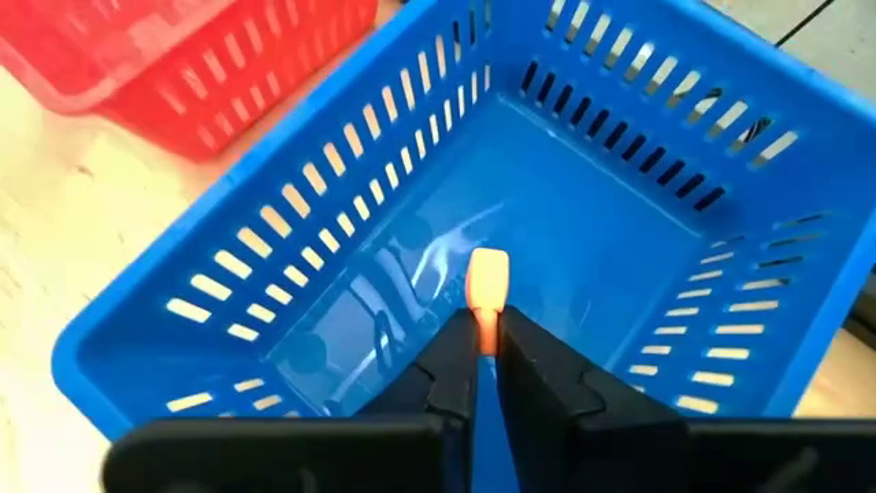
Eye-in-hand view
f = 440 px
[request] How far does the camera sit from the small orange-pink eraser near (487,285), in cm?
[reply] Depth: 11 centimeters.
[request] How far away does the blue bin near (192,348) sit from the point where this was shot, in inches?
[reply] Roughly 4 inches.
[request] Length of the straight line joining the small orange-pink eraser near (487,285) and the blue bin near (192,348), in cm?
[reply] 7 centimeters or so.
